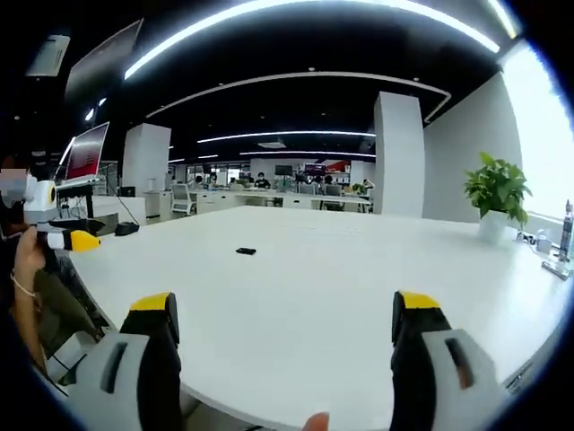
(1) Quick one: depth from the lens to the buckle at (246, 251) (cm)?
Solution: Approximately 41.4 cm
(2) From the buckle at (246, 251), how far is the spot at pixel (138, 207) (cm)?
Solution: Approximately 205.0 cm
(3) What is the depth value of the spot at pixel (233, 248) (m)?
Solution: Approximately 0.432 m
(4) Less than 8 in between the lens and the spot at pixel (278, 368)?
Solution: Yes
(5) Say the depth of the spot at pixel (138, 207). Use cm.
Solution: Approximately 167.9 cm
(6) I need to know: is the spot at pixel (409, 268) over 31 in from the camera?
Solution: No
